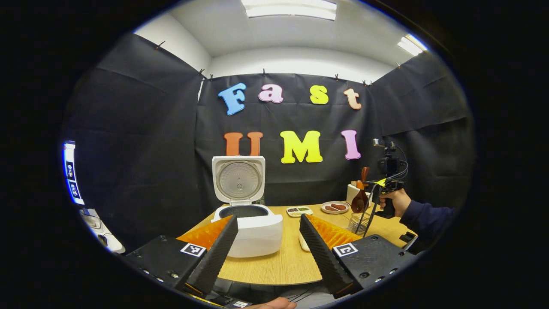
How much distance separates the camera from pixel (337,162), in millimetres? 1021 millimetres.
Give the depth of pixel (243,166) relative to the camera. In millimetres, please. 549 millimetres.
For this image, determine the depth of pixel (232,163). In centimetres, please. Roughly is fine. 53 centimetres.
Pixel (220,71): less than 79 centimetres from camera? Nope.
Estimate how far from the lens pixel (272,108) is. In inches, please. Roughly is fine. 41 inches.
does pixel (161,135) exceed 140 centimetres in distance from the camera Nope.
